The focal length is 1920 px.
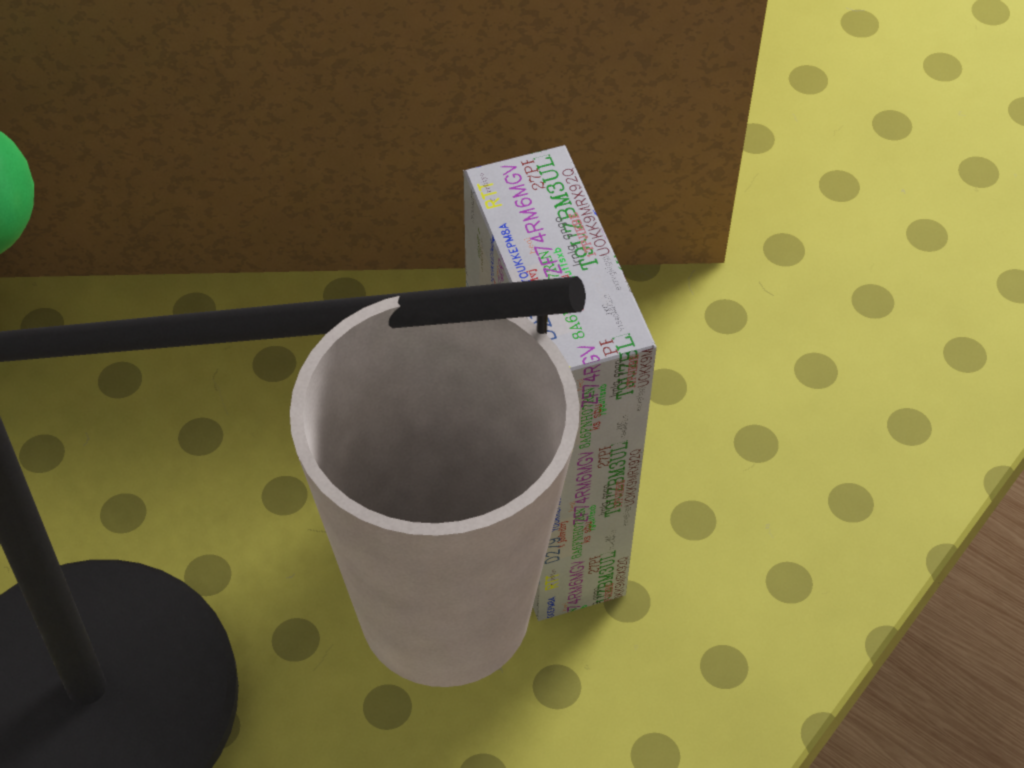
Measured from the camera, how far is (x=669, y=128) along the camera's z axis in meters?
0.77

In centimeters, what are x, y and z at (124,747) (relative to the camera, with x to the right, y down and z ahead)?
(-14.3, 13.4, 70.7)

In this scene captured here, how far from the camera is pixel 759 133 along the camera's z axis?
89.2 cm

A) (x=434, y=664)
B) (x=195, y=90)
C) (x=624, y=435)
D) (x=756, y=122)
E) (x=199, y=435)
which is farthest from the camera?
(x=756, y=122)

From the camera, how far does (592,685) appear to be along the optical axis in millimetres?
737

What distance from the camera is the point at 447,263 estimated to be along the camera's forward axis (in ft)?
2.77

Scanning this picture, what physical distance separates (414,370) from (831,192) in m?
0.44

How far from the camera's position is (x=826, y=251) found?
85.4 centimetres

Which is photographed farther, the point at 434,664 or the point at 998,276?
the point at 998,276

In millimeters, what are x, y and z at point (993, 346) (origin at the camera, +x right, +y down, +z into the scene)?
(207, -16, 826)

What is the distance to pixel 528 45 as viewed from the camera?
731 mm

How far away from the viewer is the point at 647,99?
75.9 centimetres

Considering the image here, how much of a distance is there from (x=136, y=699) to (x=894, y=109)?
44.3 cm

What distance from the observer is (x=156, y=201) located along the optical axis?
0.80 meters

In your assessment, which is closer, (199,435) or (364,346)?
(364,346)

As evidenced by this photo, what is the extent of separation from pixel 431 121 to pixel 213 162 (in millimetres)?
92

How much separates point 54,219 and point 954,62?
427 mm
